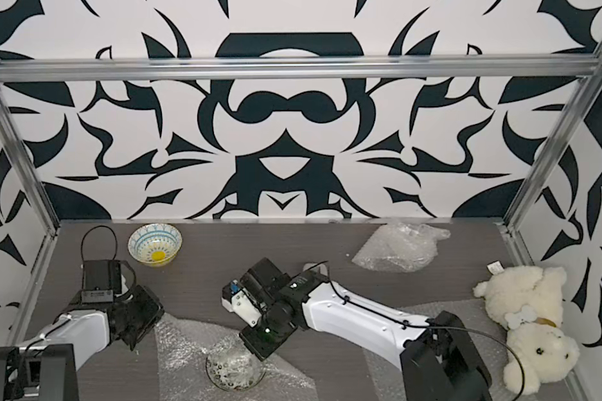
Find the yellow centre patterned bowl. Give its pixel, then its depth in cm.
(156, 244), 116.0 cm
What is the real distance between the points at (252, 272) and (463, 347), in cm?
34.4
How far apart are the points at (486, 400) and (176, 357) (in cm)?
58.6
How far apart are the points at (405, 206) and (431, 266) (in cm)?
22.8
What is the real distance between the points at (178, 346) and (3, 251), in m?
0.45
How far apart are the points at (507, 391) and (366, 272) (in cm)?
37.3
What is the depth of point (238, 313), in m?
0.89
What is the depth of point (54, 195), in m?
1.21
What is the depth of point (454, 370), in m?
0.60
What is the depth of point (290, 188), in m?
1.19
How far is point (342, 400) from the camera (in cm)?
92.8
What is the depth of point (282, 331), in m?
0.81
